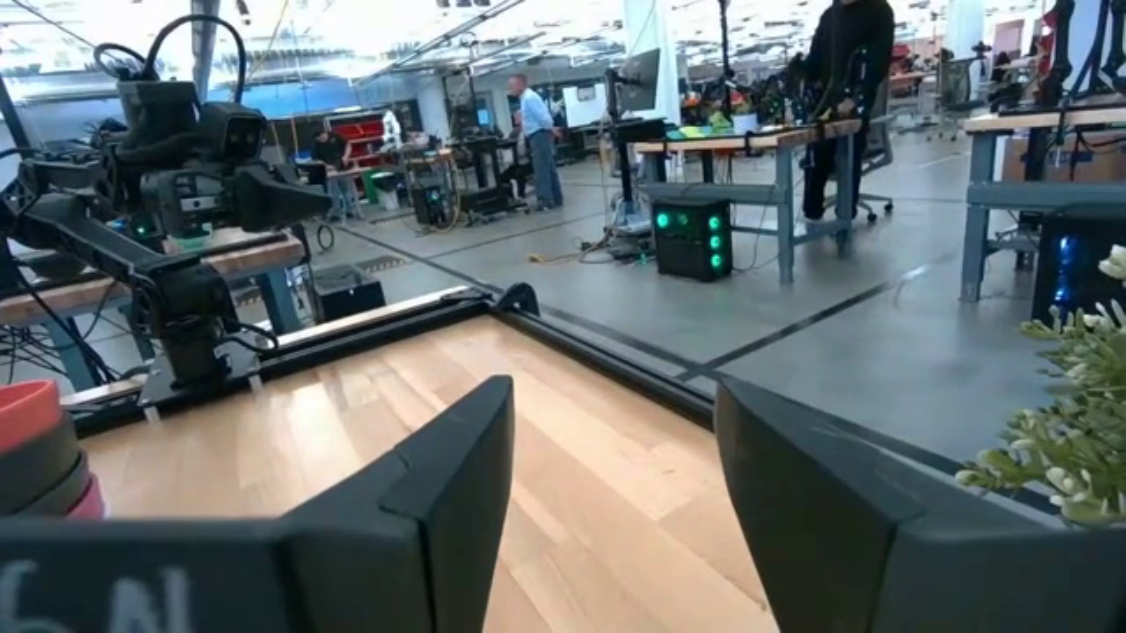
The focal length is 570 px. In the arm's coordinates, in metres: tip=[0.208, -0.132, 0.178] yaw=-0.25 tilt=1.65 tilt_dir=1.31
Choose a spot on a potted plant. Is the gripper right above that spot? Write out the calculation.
Potted plant: pixel (1074, 442)
Where the gripper would land: below the image
Gap right in the image ≈ 0.135 m
Gap up in the image ≈ 0.050 m
Image right, in the arm's axes = (cos(yaw), sin(yaw)) = (cos(-0.25), sin(-0.25)) = (0.969, -0.247)
Image up, in the arm's axes = (-sin(yaw), cos(yaw)) = (0.247, 0.969)
Move = gap right * image right + gap up * image up = 0.135 * (0.969, -0.247) + 0.050 * (0.247, 0.969) = (0.143, 0.015) m
Goal = tip + move = (0.208, -0.132) + (0.143, 0.015) = (0.351, -0.117) m
Length of the move = sqrt(0.143^2 + 0.015^2) = 0.144 m
Lined up (within 0.02 m)? 0.144 >= 0.02, so no
